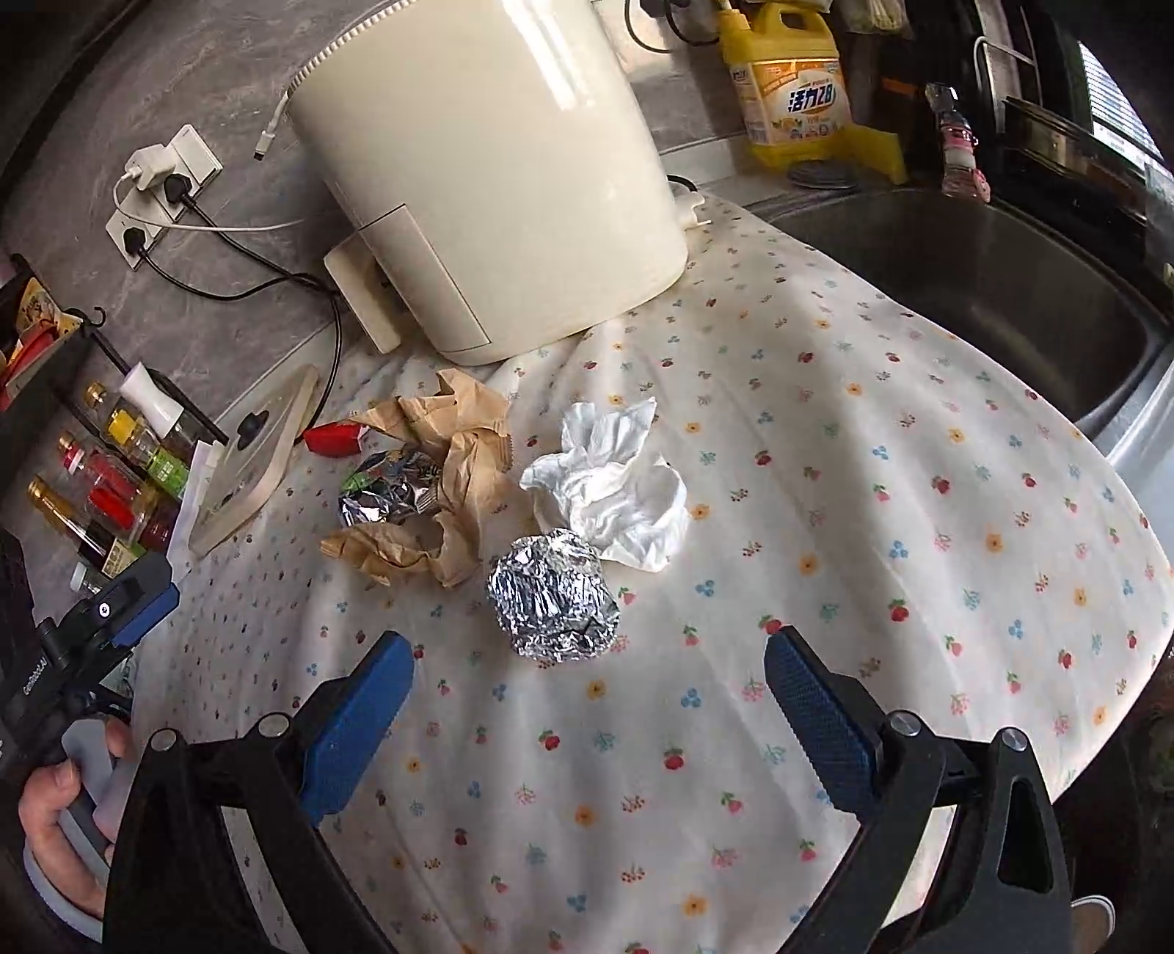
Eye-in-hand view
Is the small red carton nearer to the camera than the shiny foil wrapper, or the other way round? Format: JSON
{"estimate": "shiny foil wrapper"}
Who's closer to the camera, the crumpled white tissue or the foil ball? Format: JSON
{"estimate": "foil ball"}
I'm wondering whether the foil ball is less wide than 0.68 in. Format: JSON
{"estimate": false}
